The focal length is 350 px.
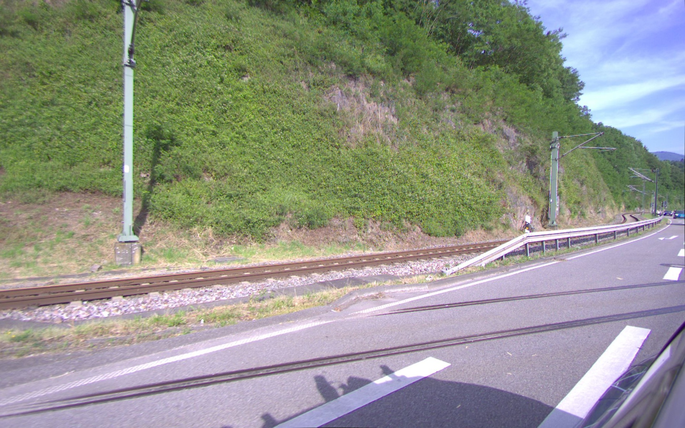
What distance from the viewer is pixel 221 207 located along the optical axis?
43.4 ft

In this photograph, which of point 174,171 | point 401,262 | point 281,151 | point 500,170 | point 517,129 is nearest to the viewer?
point 401,262

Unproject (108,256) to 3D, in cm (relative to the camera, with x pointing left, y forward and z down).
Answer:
(655, 1012, 129)

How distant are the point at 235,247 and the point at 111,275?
388 centimetres

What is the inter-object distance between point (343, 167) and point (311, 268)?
34.3ft

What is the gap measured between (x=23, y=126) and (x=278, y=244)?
1084cm

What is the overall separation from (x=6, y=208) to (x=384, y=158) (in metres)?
16.1

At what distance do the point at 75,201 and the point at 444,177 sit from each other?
18587 mm

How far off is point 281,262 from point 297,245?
213 centimetres

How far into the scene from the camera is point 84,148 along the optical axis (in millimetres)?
13596

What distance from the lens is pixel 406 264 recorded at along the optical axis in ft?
33.6

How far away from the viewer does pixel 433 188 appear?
20623 mm

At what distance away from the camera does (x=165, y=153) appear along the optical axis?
47.2 ft

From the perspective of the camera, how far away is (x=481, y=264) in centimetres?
956

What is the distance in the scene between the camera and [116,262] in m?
9.99

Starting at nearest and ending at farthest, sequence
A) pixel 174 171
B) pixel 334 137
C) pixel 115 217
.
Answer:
1. pixel 115 217
2. pixel 174 171
3. pixel 334 137

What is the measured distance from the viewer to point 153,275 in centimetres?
841

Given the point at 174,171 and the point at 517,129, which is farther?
the point at 517,129

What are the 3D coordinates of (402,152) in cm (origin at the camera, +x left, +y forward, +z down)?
(-403, 2207, -348)

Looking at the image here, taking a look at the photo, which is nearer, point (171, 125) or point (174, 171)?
point (174, 171)

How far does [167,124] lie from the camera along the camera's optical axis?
48.1ft

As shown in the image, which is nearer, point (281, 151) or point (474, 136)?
point (281, 151)

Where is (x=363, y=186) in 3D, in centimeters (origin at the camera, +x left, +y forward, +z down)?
(-129, 1807, -117)
